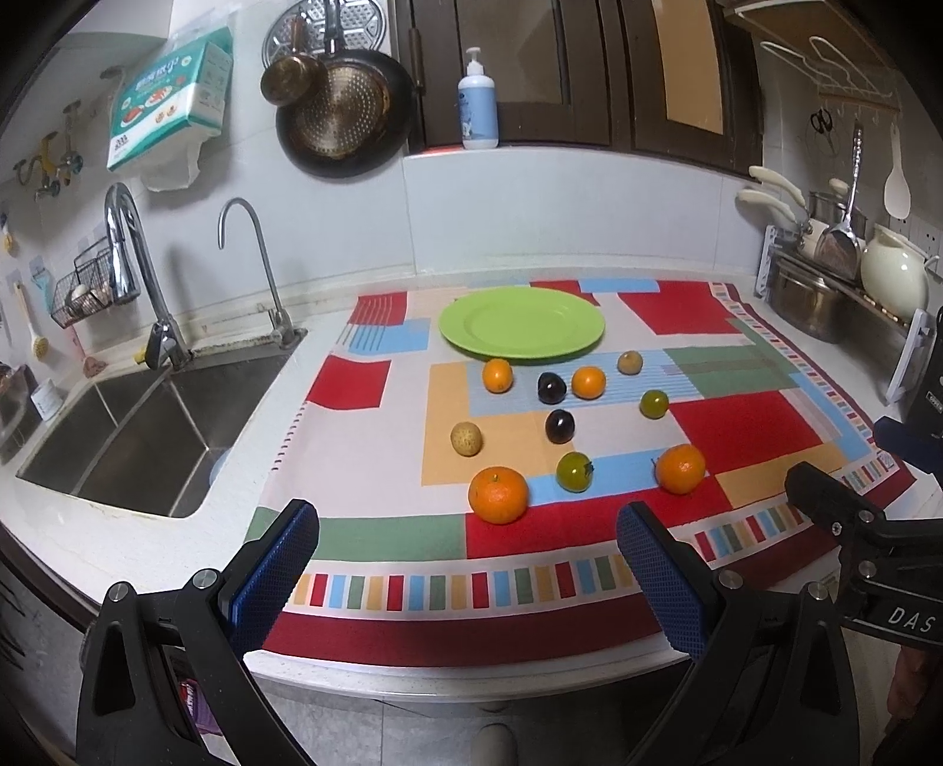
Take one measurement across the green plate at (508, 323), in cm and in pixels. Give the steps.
Real size ≈ 21.7 cm
Opposite edges: (438, 323), (604, 323)
Size in pixels = 604 − 438 = 166 px
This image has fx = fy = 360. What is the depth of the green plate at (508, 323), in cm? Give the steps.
Distance = focal length × real size / size in pixels = 360 × 21.7 / 166 = 47.1 cm
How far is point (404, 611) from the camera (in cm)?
19.1
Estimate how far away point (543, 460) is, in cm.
28.5
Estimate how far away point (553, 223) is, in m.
0.54
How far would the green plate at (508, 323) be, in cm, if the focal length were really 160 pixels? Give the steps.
Distance = focal length × real size / size in pixels = 160 × 21.7 / 166 = 20.9 cm
